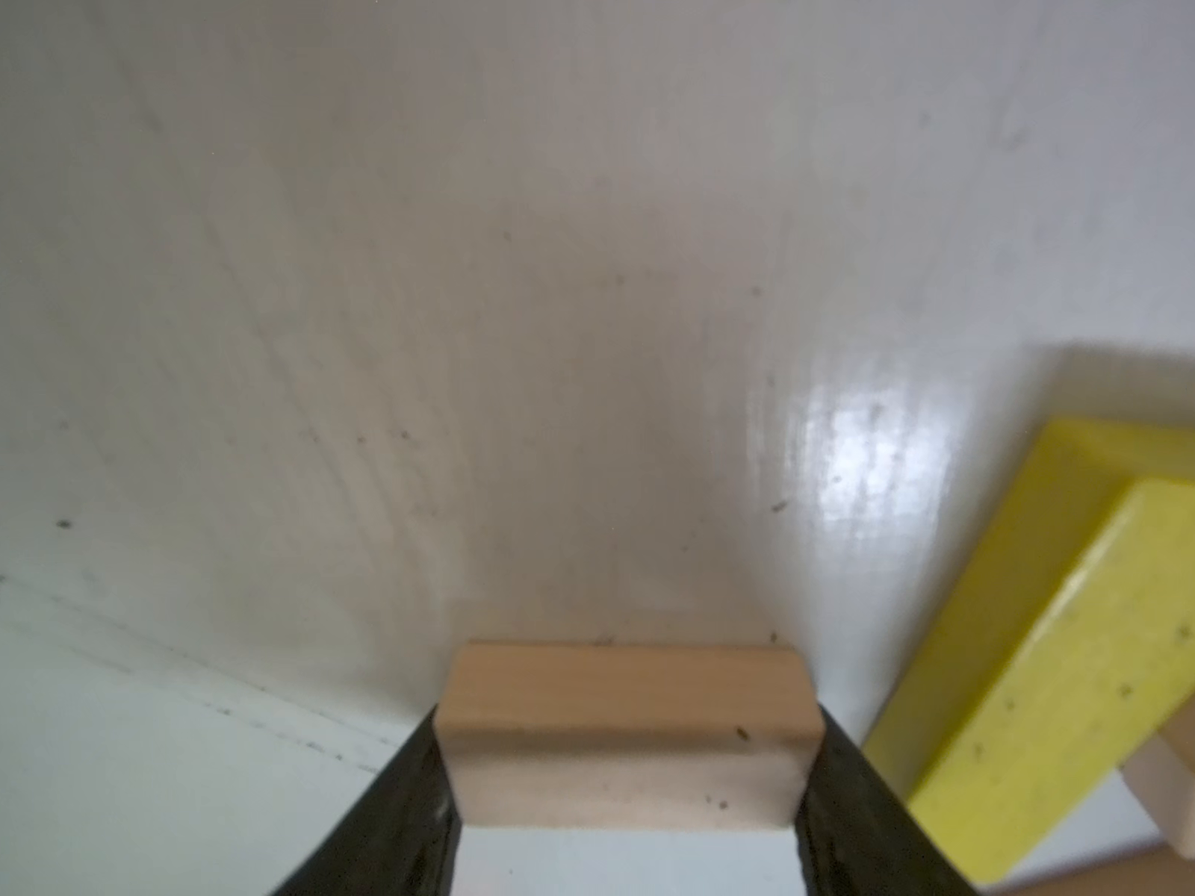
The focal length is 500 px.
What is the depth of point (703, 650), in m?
0.085
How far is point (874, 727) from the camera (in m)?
0.096
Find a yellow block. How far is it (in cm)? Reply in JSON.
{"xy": [1156, 533], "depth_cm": 5.7}
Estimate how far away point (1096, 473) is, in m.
0.057
